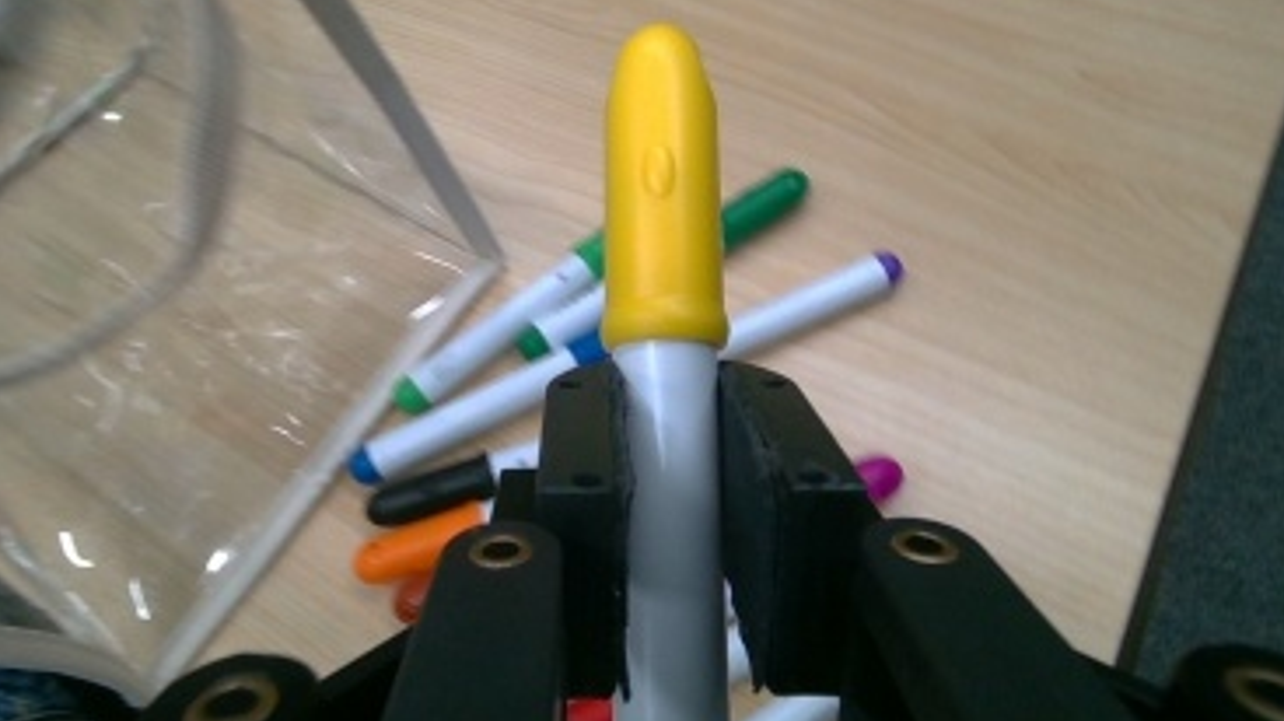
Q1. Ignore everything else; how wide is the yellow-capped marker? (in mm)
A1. about 19 millimeters

